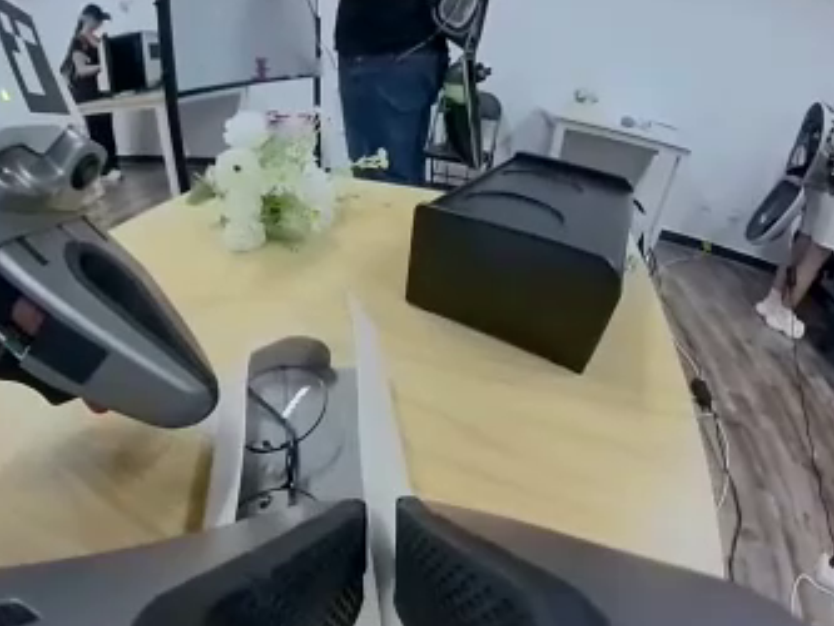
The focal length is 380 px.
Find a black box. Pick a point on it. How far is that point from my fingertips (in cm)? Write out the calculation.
Where the fingertips would meet: at (356, 491), depth: about 10.7 cm
Black box: at (517, 256), depth: about 23.2 cm
Forward = object depth - fingertip depth = 23.2 - 10.7 = 12.5 cm
Right of the fingertips: about 9.4 cm
Down from the fingertips: about -8.9 cm
Total distance = sqrt(forward^2 + right^2 + down^2) = sqrt(12.5^2 + 9.4^2 + (-8.9)^2) = 18.0 cm
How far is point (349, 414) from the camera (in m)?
0.214
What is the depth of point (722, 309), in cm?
184.2
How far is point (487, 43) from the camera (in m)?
2.222
